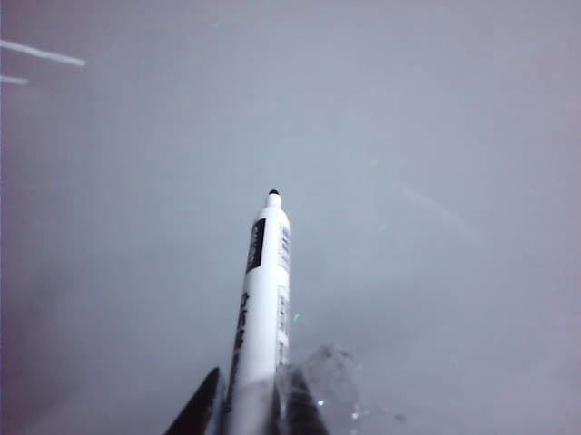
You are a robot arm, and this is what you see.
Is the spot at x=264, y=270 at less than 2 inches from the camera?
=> Nope
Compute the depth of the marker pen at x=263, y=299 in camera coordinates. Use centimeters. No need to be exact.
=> It's 12 centimeters away.
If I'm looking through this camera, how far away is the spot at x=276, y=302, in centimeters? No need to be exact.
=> Approximately 12 centimeters.
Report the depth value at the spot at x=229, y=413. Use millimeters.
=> 87 millimeters from the camera.
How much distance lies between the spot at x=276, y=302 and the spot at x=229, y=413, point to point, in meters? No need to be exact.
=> They're about 0.04 meters apart.
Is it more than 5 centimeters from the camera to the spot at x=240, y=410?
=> Yep
